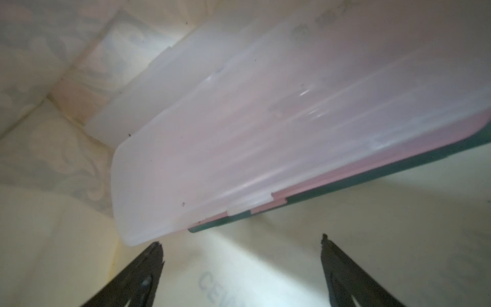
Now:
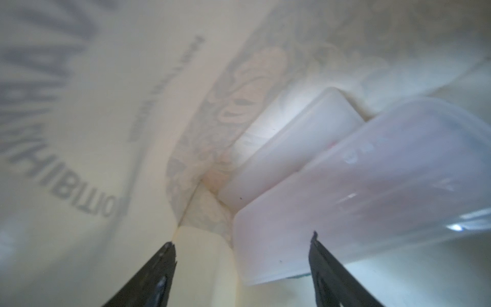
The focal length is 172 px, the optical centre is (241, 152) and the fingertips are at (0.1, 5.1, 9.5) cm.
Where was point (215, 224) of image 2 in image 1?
[64, 177]
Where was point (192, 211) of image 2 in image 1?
[4, 152]
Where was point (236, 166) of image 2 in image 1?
[122, 84]
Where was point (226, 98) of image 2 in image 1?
out of view
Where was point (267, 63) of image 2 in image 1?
out of view
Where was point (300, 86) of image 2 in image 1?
out of view
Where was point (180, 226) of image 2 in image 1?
out of view
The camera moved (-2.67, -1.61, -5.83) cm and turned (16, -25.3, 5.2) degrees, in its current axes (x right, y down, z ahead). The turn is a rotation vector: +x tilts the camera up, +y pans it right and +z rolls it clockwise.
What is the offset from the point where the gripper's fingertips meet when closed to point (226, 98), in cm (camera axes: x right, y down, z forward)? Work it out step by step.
Match in image 1: out of view, so can't triangulate
Depth ~ 13.5 cm
Right of the camera ~ -1.2 cm
Down from the camera ~ -3.9 cm
From the fingertips = (right, down, depth) - fingertips = (-1.2, -3.9, 13.5) - (0.1, 5.1, 9.5) = (-1.3, -9.0, 4.0) cm
Between the fingers? no
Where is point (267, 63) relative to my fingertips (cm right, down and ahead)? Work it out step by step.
Match in image 1: out of view, so can't triangulate
Depth ~ 12.6 cm
Right of the camera ~ 1.9 cm
Down from the camera ~ -6.0 cm
From the fingertips = (right, down, depth) - fingertips = (1.9, -6.0, 12.6) - (0.1, 5.1, 9.5) = (1.8, -11.1, 3.1) cm
Between the fingers? no
